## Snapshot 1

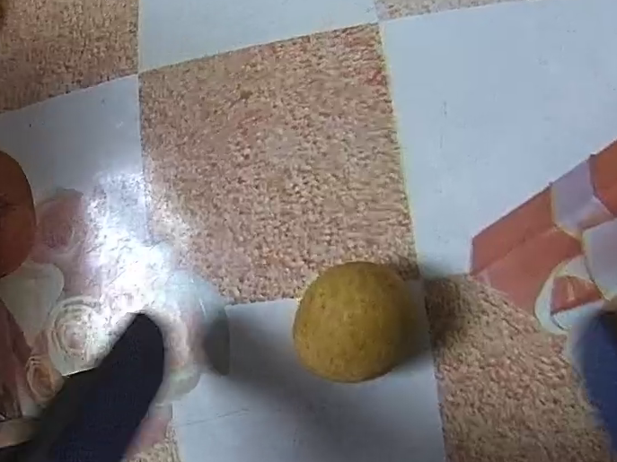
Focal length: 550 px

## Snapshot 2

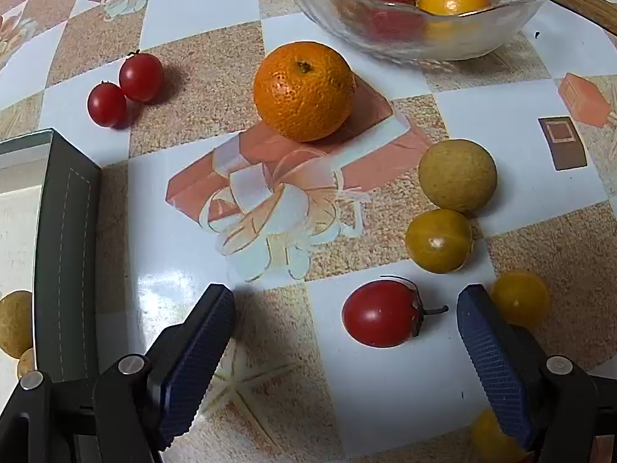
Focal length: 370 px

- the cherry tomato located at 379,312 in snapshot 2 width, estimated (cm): 2.5
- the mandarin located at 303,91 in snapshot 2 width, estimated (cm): 3.5
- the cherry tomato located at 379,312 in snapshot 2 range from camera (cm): 10.3
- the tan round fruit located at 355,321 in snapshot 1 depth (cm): 10.1
